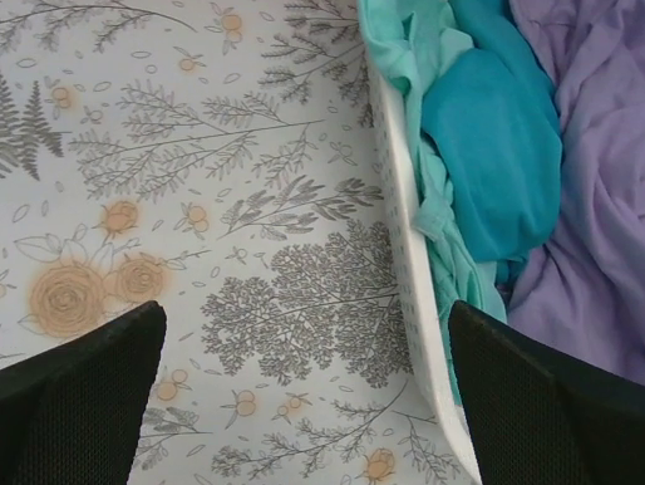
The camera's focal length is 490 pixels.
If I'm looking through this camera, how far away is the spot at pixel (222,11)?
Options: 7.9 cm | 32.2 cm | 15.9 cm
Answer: 32.2 cm
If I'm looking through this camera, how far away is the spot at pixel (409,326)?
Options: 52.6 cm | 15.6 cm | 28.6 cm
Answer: 28.6 cm
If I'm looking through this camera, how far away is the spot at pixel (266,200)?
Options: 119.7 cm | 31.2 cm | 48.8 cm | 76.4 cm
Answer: 31.2 cm
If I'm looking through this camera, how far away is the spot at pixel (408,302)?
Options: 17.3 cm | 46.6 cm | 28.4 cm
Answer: 28.4 cm
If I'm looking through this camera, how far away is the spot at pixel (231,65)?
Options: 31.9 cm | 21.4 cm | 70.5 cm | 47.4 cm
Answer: 31.9 cm
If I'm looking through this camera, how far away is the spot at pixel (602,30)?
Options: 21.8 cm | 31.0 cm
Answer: 31.0 cm
